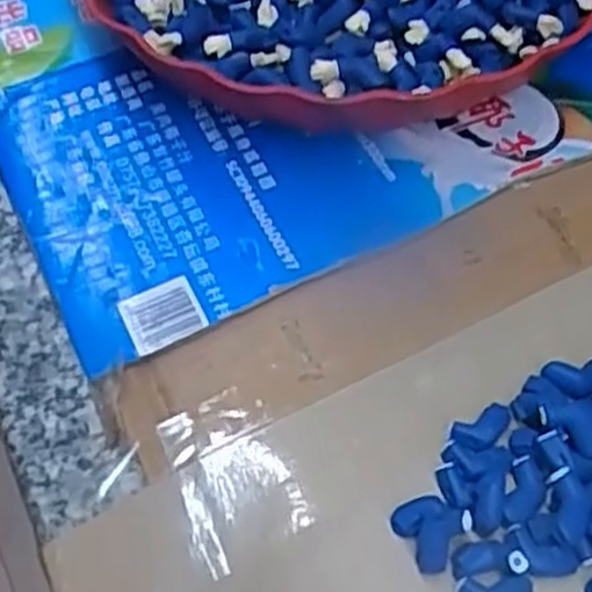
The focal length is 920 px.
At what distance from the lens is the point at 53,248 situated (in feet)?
1.146

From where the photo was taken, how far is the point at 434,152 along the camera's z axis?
1.202 feet

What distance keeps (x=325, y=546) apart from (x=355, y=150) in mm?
154

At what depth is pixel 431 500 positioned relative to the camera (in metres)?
0.291

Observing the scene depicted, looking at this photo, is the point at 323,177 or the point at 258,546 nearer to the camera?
the point at 258,546

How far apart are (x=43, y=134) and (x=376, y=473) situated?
193 mm

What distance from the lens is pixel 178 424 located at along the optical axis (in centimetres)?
31.2

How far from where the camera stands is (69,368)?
33.2 cm

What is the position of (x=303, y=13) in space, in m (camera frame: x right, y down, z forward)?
(0.003, -0.115, 0.370)

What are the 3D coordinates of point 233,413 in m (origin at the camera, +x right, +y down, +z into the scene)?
(-0.021, 0.039, 0.313)

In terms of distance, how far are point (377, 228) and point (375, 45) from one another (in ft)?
0.243

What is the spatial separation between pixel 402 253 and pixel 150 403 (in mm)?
107

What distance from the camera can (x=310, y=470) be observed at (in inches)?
11.92

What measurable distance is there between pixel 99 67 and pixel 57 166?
59 mm

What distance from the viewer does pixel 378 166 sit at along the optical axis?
360 millimetres

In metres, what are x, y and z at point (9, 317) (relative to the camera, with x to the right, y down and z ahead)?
(-0.105, 0.008, 0.342)

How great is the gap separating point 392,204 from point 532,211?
5.4cm

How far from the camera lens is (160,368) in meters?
0.324

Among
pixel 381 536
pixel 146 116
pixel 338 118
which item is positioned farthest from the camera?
pixel 146 116

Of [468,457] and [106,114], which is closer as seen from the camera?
[468,457]

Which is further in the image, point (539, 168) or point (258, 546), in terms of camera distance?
point (539, 168)

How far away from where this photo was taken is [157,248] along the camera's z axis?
345 mm

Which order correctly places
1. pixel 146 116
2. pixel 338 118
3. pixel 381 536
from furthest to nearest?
pixel 146 116
pixel 338 118
pixel 381 536
